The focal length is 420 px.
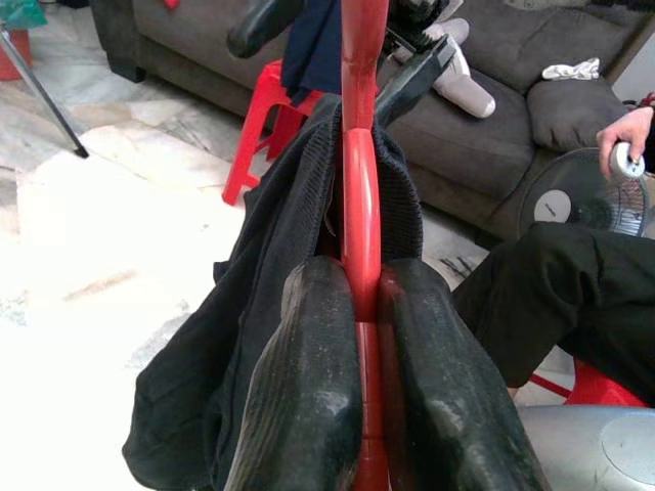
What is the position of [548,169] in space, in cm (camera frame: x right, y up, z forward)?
(55.8, 19.2, 105.6)

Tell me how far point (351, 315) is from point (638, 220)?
38.96 inches

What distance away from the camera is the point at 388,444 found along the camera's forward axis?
0.07 m

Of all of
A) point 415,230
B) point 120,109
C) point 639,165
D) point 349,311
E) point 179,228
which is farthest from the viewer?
point 120,109

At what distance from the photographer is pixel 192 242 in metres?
1.04

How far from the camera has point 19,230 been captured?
0.91m

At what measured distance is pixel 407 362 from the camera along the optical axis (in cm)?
6.1

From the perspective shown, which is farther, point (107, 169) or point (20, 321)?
point (107, 169)

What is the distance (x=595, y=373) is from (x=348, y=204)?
689 millimetres

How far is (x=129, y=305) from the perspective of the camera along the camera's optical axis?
0.87m

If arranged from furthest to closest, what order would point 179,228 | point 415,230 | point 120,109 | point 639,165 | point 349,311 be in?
1. point 120,109
2. point 179,228
3. point 639,165
4. point 415,230
5. point 349,311

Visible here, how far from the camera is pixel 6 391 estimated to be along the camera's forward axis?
69.9 cm

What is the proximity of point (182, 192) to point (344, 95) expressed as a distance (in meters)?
1.13

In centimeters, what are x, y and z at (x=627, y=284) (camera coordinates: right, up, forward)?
(39.7, -5.5, 54.9)

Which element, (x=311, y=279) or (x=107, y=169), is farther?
(x=107, y=169)

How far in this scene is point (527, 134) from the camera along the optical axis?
1.23 meters

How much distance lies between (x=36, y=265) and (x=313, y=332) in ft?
3.33

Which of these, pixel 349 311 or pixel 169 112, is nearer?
pixel 349 311

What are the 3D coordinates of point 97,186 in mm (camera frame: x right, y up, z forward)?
(-606, 148, 1059)

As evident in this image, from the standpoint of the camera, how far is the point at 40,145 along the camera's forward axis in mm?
1089

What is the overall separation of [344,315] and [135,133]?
1.37 meters

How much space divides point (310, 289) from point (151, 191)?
1152mm

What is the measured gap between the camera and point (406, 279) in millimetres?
79
